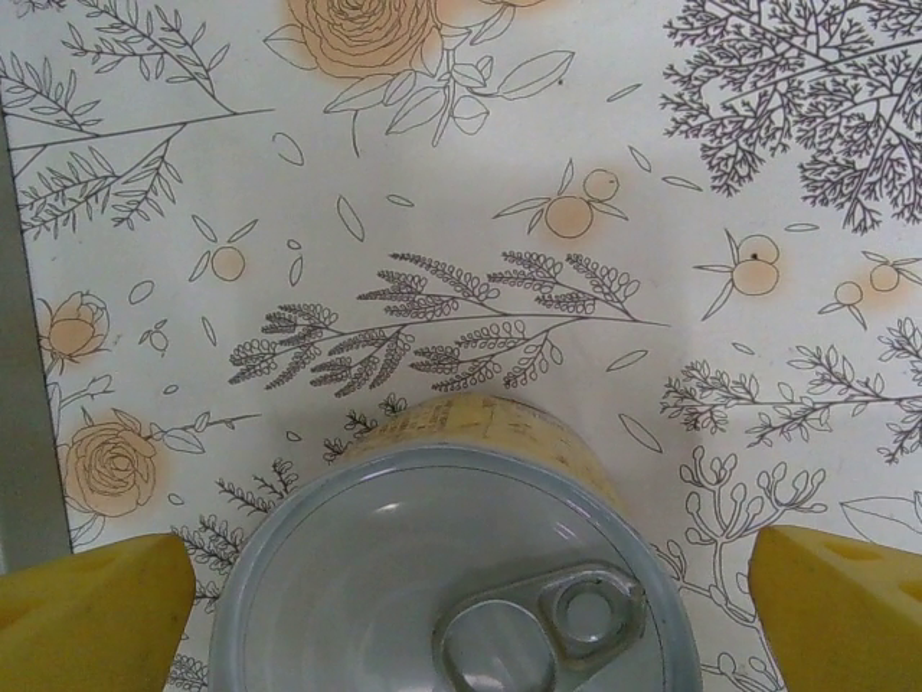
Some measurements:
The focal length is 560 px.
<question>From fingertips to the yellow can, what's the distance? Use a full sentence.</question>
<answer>The gap between the jaw tips and the yellow can is about 1 centimetre.</answer>
